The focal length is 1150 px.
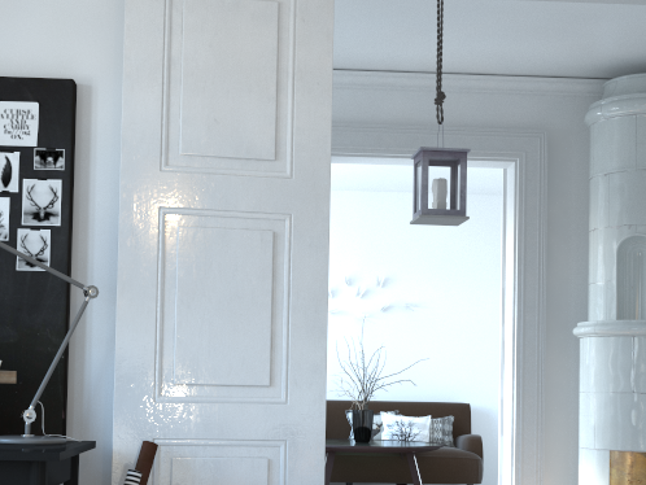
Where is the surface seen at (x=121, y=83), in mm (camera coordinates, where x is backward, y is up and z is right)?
(-3796, 514, -657)

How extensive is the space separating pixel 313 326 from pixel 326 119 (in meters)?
0.67

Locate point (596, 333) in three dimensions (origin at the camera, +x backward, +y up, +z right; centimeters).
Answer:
(-638, -51, 152)

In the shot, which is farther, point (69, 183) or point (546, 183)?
point (546, 183)

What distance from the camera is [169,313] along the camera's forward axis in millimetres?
3565

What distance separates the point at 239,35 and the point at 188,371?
1076 millimetres

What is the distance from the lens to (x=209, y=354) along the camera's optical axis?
357cm

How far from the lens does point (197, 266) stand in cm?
360

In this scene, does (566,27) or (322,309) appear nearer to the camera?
(322,309)

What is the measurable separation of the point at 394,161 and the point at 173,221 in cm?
354

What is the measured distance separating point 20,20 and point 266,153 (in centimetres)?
92

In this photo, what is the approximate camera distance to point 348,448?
8.72 m

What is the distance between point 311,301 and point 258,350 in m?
0.23

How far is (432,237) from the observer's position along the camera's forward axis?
1090 cm

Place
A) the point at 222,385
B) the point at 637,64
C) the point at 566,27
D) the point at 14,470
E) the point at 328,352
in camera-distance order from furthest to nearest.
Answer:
the point at 328,352 → the point at 637,64 → the point at 566,27 → the point at 222,385 → the point at 14,470

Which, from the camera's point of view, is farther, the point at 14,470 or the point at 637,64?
the point at 637,64

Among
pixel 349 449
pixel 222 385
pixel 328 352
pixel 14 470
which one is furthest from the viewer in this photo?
pixel 328 352

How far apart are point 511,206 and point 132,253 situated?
3832 mm

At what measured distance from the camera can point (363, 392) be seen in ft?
30.9

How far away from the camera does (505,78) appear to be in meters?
6.91

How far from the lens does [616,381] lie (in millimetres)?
6267

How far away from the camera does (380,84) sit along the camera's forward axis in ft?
22.7

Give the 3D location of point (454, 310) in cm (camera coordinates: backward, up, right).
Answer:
(-1083, -64, 124)
